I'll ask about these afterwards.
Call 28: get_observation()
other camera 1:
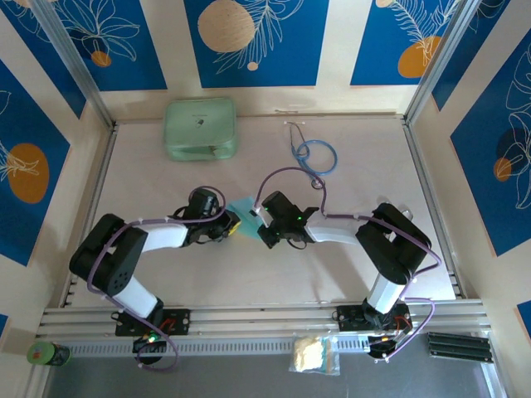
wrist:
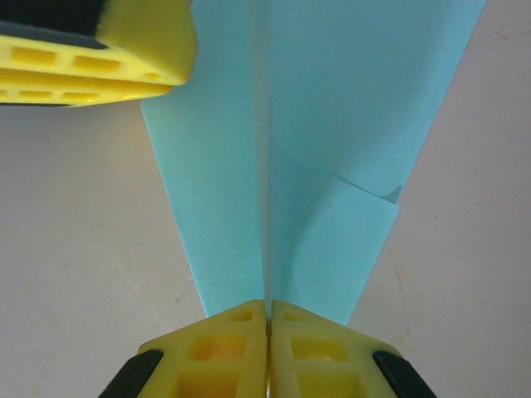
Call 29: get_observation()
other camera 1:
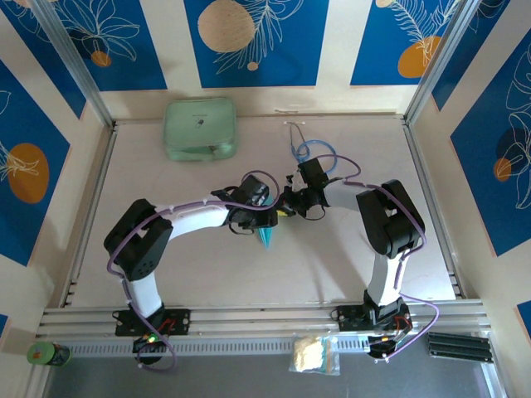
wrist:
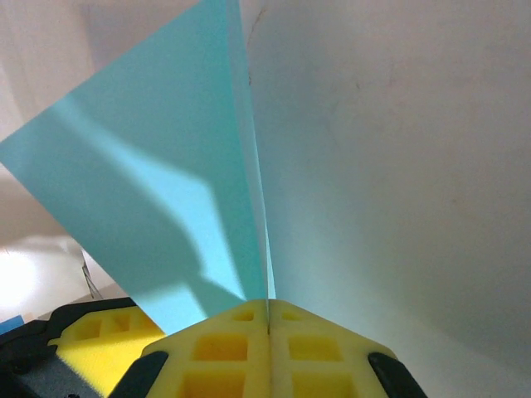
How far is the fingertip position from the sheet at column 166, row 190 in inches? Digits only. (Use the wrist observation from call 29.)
2.2
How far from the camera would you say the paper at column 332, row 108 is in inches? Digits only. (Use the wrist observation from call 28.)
4.4
